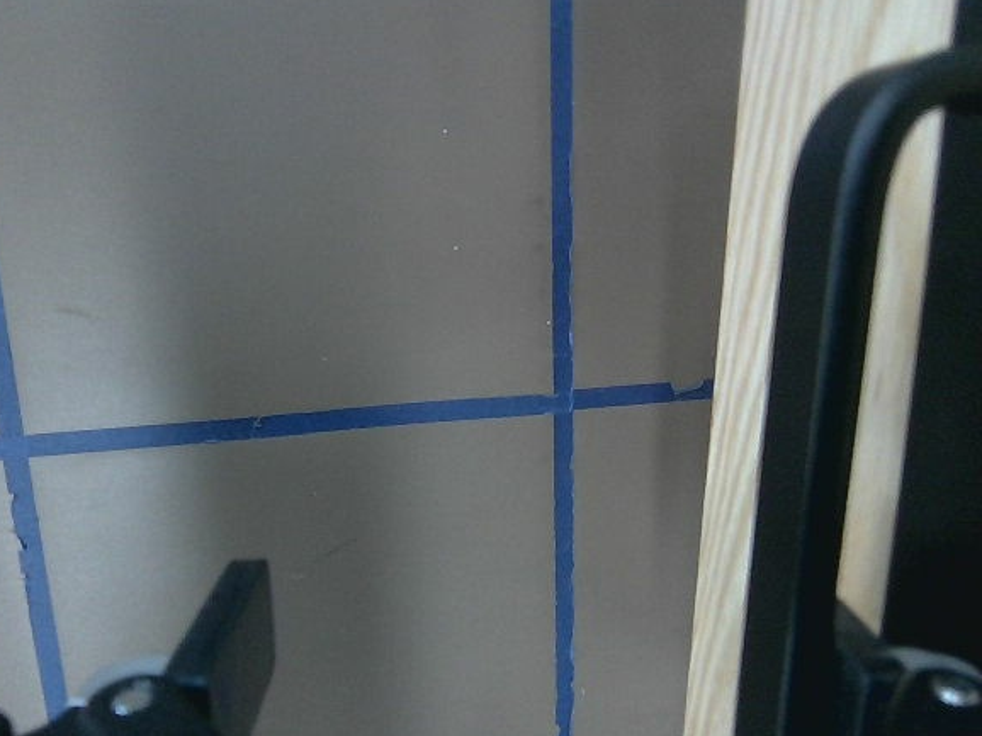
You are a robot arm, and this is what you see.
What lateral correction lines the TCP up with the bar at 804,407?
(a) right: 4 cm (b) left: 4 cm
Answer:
(a)
